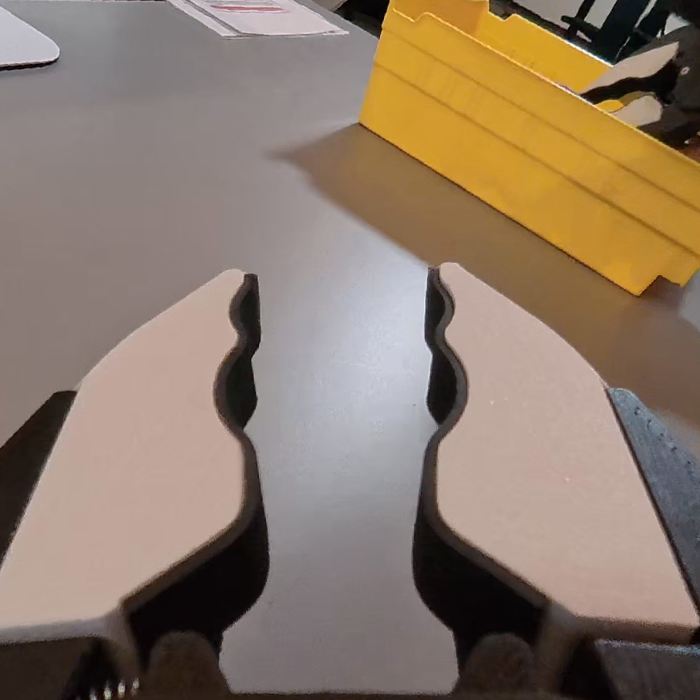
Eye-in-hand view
the yellow bin at (533, 158) z-depth (inches): 18
the spot at (523, 264) vs the spot at (61, 358) closest: spot at (61, 358)
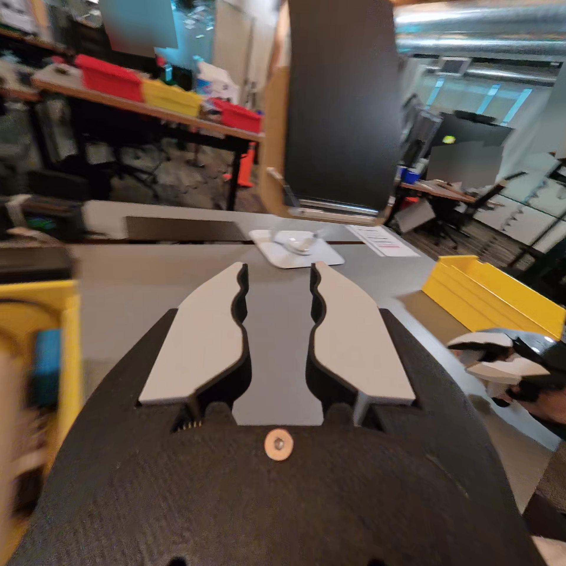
the printed white sheet at (383, 243) z-depth (inches): 33
the white flat-based stand at (294, 257) vs the yellow plastic bin at (72, 306) closest: yellow plastic bin
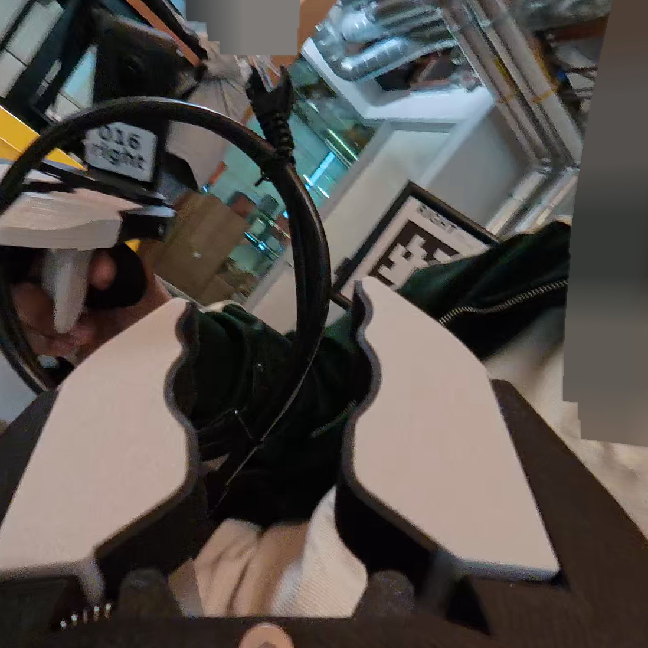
the spot at (575, 517) z-depth (inches): 3
the spot at (346, 43) vs the dark sleeve at (247, 384) closest: dark sleeve at (247, 384)
